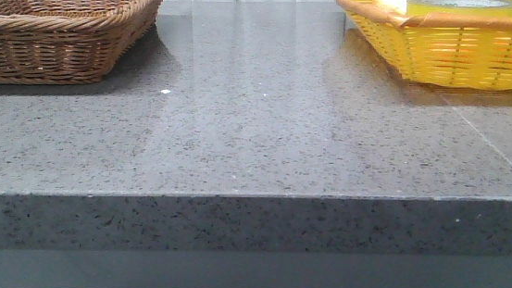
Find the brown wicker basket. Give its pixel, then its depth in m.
(18, 26), 0.352 m
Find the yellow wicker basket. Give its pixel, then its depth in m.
(494, 51), 0.344 m
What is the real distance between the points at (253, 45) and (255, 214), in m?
0.641
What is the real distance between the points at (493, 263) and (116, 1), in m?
0.575
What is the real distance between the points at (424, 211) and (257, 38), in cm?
65.0
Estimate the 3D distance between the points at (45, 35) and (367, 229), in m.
0.282
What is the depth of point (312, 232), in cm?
25.9
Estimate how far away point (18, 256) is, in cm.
29.2
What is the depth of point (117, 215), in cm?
25.7
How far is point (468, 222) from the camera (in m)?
0.253
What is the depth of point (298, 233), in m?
0.259
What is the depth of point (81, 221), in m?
0.260
